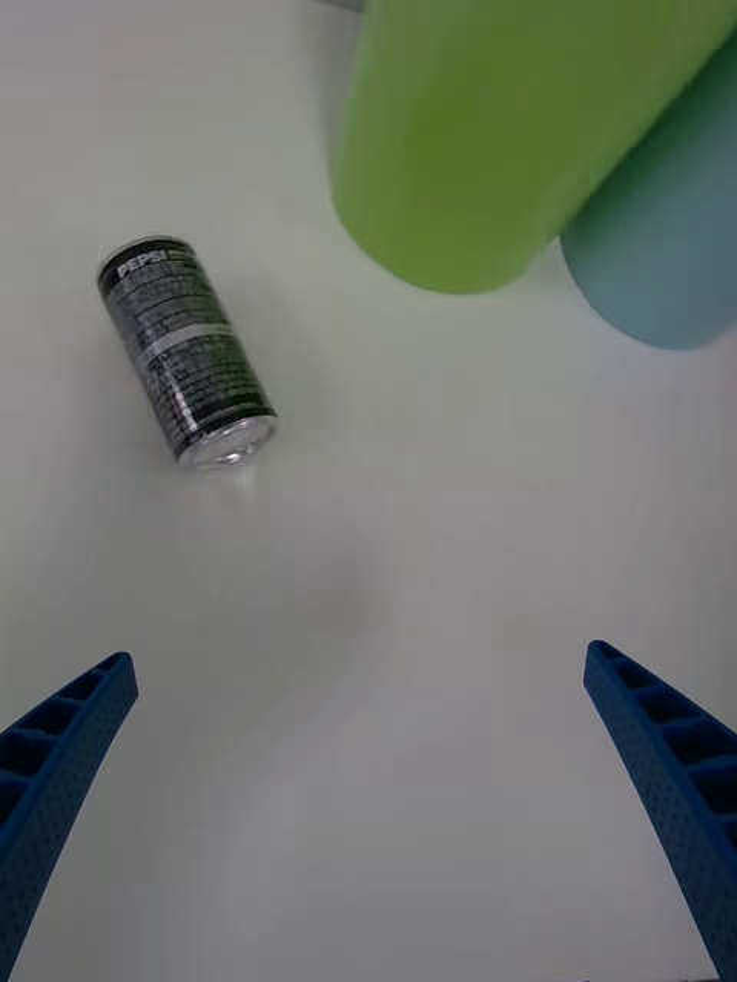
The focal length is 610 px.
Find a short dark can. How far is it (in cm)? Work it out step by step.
Position in the image: (191, 362)
Edge pixels: (131, 244), (237, 461)
Size in the image = sqrt((237 - 131)**2 + (461 - 244)**2) = 242 px
Actual size ~ 11.1 cm
Distance from the camera = focal length * actual size / size in the image = 610 * 11.1 / 242 = 28.0 cm
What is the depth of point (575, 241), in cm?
41.6
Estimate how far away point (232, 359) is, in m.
0.278
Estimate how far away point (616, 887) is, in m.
0.283
